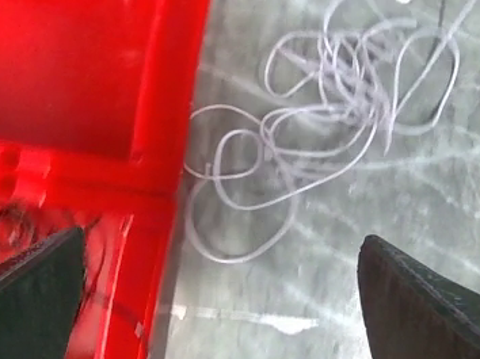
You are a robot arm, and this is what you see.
Which side should I shove the red bin at column 12, row 71 from, left or right, so it slides out of the frame across the closer side edge? Right.
Turned upside down by a half turn, would the image show the red bin at column 12, row 71 in its right half? Yes.
